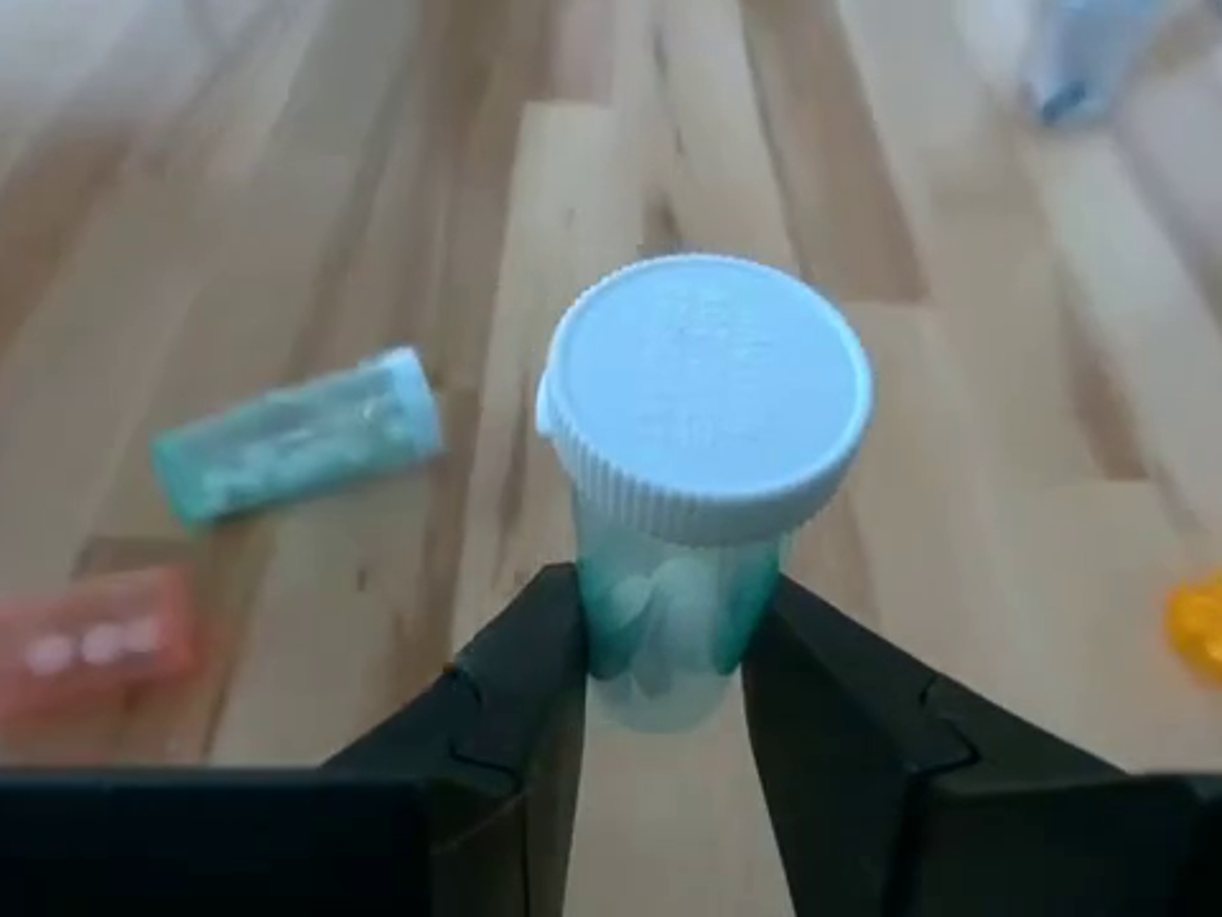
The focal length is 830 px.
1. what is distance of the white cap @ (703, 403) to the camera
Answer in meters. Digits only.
0.063
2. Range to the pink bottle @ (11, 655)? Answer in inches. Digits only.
6.3
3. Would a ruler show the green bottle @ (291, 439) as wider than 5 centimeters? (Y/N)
N.
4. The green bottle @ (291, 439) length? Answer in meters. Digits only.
0.065
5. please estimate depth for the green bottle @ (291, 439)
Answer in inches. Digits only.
7.5
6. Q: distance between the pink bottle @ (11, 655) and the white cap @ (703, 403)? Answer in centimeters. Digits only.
16.1
